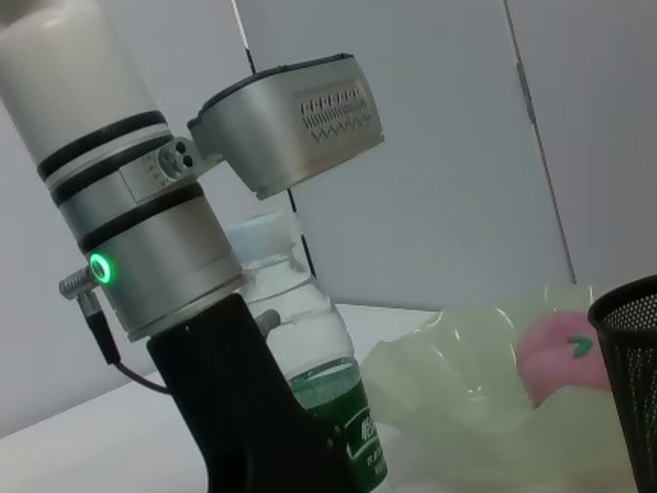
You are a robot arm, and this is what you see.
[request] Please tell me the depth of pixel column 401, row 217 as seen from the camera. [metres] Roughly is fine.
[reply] 0.88
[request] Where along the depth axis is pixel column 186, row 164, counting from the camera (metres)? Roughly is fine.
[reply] 0.37
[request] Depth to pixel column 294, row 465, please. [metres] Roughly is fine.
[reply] 0.36
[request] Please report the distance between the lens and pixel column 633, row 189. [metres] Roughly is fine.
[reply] 0.64
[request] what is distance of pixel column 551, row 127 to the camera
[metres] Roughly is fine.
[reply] 0.68
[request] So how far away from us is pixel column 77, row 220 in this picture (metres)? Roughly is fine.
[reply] 0.36
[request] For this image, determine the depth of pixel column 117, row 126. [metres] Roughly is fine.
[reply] 0.35
